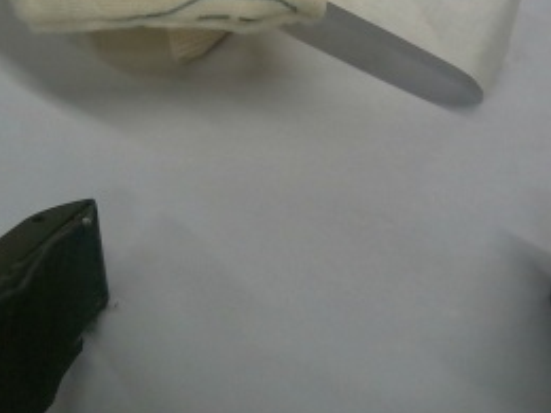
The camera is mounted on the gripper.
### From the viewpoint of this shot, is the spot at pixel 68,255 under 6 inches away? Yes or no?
Yes

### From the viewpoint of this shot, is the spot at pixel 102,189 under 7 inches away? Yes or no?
Yes

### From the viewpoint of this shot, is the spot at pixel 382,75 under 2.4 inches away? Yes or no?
No

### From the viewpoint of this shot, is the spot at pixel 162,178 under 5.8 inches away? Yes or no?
Yes

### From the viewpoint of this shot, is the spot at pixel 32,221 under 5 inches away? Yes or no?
Yes

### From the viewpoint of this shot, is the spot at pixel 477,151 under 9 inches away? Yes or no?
Yes

